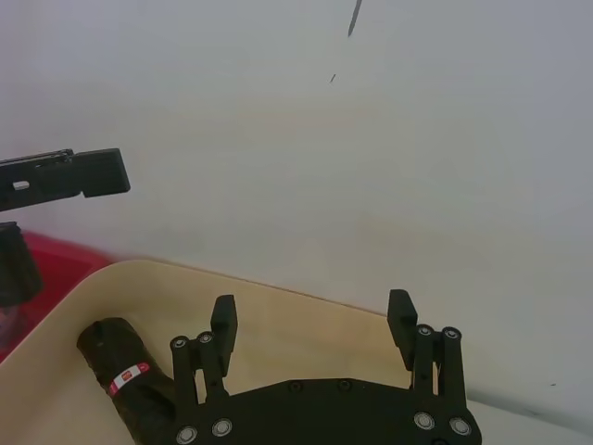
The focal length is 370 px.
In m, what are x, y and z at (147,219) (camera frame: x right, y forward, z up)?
(-0.150, 0.361, 0.003)

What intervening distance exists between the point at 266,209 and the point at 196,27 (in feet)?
0.45

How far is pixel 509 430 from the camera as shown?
1.034 ft

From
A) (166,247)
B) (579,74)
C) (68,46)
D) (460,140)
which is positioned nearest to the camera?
(579,74)

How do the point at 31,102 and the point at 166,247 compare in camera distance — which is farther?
the point at 166,247

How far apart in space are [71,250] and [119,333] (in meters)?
0.12

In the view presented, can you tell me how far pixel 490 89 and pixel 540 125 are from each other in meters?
0.03

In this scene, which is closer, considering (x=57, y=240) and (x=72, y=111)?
(x=72, y=111)

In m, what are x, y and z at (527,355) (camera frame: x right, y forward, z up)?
(0.189, 0.297, -0.110)

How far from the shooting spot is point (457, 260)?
0.855ft

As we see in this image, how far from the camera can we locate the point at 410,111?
209 millimetres

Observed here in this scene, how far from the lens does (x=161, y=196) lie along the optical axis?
1.080 ft

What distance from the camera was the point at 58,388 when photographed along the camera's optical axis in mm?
327

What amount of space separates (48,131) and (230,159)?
18.4 cm

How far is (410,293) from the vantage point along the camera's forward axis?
29.8 cm

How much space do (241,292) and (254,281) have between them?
0.02m

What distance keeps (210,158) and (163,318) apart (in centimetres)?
20.6

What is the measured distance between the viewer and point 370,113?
217mm

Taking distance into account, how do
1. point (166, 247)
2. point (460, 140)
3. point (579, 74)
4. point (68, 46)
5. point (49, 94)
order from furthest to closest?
point (166, 247)
point (49, 94)
point (68, 46)
point (460, 140)
point (579, 74)

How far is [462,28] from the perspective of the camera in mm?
174

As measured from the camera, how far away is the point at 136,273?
0.37m

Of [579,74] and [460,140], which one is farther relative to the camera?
[460,140]

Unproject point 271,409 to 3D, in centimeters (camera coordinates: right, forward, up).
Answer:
(-0.8, 10.2, -5.3)
